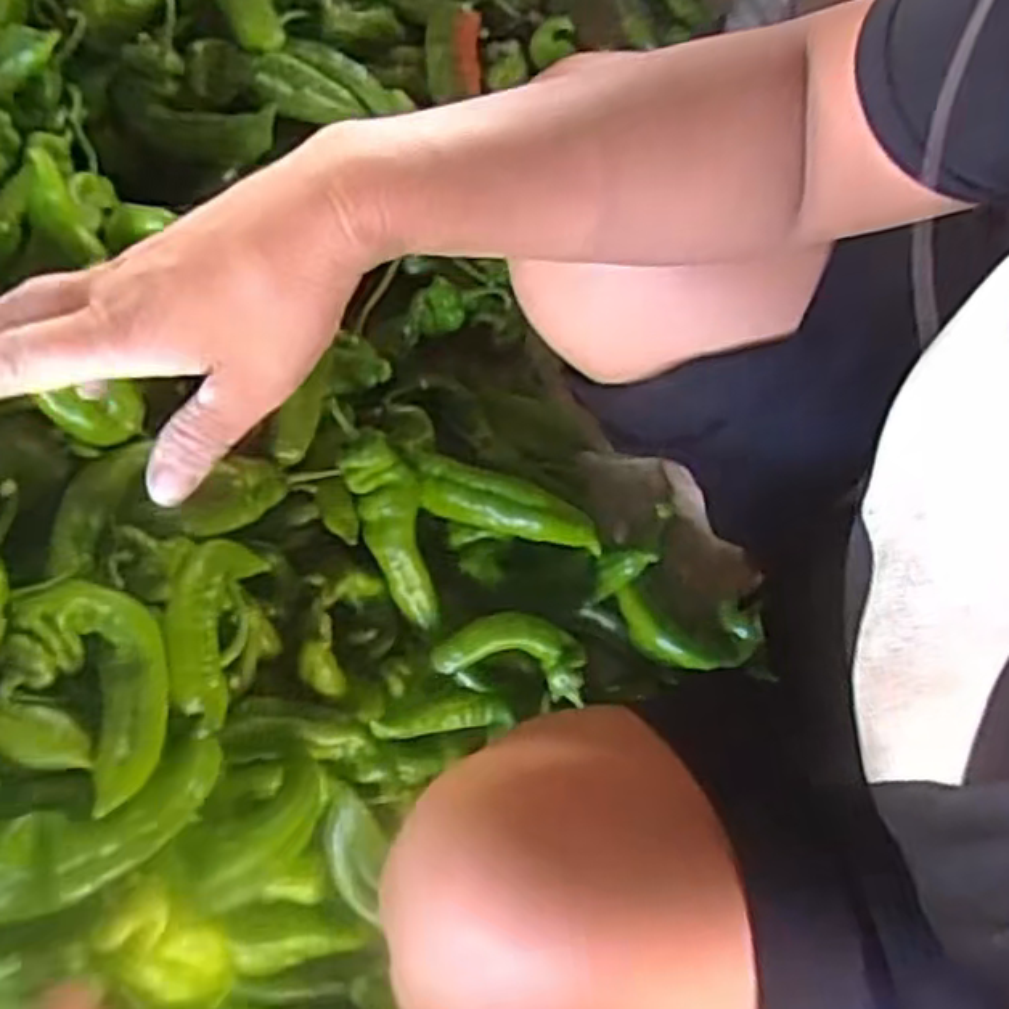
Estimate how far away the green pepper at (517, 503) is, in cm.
75.6
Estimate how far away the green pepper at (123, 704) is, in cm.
52.5
